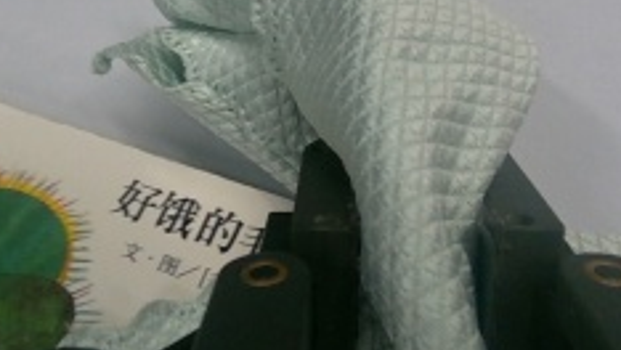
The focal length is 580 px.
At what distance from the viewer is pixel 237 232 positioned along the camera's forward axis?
0.387 ft

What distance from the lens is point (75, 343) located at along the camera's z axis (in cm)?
10.5

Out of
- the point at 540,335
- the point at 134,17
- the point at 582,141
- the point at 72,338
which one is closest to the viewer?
the point at 540,335

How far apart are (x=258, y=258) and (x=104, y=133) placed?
0.09m

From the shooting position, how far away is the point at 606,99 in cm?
13.4

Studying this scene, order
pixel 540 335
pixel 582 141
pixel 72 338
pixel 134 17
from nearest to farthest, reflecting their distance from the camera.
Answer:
pixel 540 335 → pixel 72 338 → pixel 582 141 → pixel 134 17

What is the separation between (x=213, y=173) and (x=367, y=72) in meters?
0.06

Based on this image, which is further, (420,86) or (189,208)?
(189,208)

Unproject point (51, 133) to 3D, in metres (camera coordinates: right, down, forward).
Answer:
(-0.056, -0.009, 0.129)

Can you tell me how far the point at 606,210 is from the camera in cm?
12.3

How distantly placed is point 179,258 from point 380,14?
6.3 centimetres

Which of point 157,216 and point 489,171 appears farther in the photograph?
point 157,216

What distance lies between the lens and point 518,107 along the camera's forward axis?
8.7cm

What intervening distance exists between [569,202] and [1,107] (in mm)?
129

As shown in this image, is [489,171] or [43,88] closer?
[489,171]

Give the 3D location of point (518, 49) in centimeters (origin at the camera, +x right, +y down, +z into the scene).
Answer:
(3.3, -2.0, 8.9)

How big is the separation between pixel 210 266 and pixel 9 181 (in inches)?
1.89

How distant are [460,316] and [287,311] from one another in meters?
0.02

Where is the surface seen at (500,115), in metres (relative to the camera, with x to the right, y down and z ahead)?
(0.029, -0.009, 0.085)

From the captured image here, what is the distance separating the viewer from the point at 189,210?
0.394 feet

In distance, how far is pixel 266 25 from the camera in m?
0.10

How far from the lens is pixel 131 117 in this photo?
0.471ft

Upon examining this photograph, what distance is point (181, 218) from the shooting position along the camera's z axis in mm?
120
